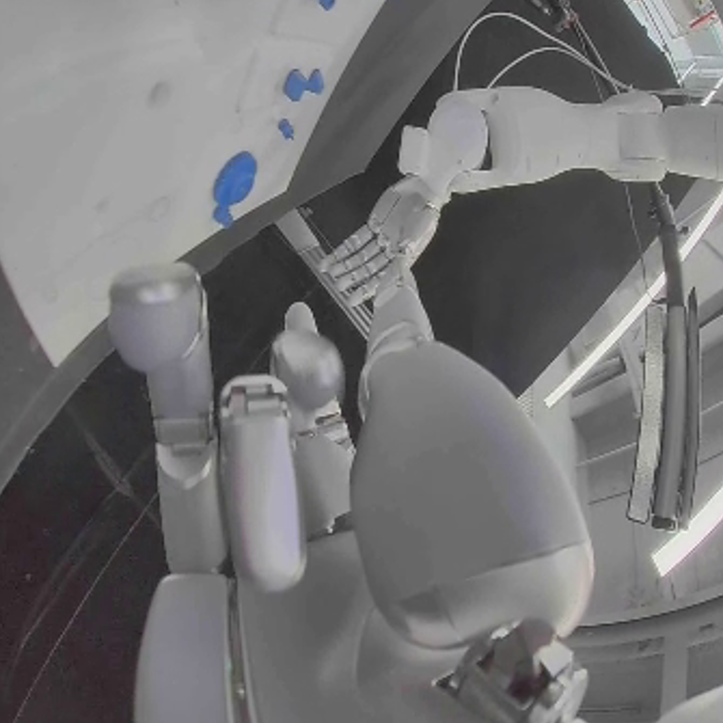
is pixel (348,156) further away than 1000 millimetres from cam no
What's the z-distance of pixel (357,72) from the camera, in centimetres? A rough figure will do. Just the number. 34
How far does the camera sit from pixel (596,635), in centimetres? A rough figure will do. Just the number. 100
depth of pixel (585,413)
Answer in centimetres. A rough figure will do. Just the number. 236
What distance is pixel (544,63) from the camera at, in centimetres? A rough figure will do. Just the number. 53
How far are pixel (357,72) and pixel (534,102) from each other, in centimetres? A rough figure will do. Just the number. 25
